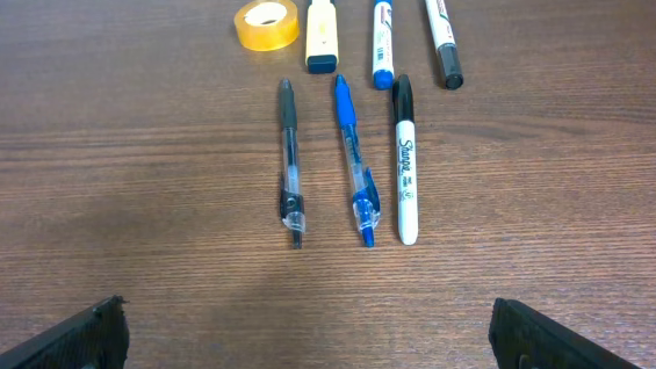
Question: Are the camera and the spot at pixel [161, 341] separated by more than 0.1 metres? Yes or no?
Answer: yes

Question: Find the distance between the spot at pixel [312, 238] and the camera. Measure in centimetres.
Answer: The camera is separated from the spot at pixel [312, 238] by 22.1 centimetres.

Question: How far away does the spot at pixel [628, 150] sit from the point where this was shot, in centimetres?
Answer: The spot at pixel [628, 150] lies at roughly 24.8 centimetres from the camera.

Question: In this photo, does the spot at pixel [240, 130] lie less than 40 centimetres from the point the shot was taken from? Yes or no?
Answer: yes

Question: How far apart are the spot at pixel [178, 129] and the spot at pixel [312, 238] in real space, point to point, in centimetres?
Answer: In the real scene, the spot at pixel [178, 129] and the spot at pixel [312, 238] are separated by 13.7 centimetres, point to point.

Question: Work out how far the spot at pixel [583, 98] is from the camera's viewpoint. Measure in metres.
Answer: The camera sees the spot at pixel [583, 98] at a depth of 0.276 metres.

